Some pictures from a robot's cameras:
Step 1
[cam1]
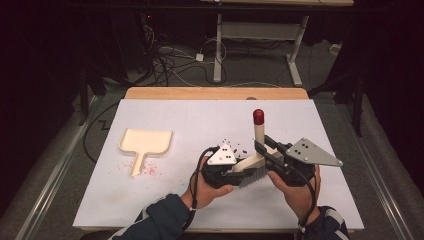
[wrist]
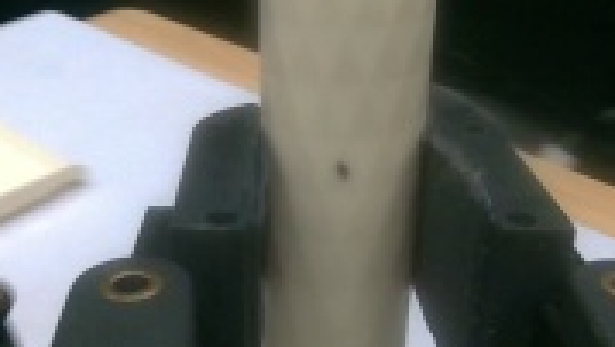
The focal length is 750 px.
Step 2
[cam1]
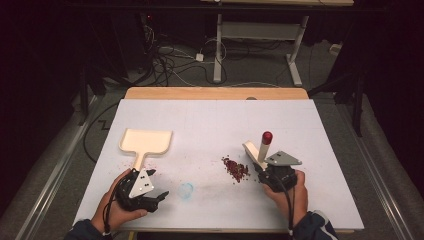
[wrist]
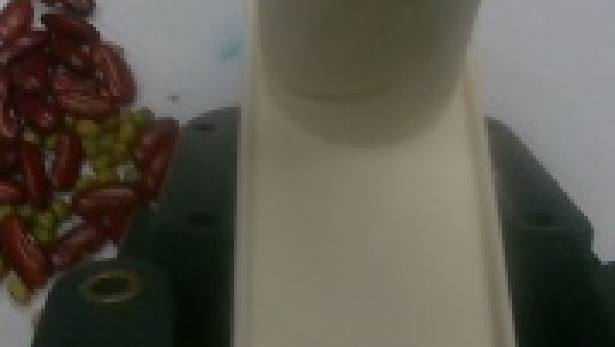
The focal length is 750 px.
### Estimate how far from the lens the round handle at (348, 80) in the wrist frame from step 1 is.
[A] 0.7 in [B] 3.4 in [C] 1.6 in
B

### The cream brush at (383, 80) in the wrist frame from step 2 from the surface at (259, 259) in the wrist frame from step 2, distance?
1.0 in.

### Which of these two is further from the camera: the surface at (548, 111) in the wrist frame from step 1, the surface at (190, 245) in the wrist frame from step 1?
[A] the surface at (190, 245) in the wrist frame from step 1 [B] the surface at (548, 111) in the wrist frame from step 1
B

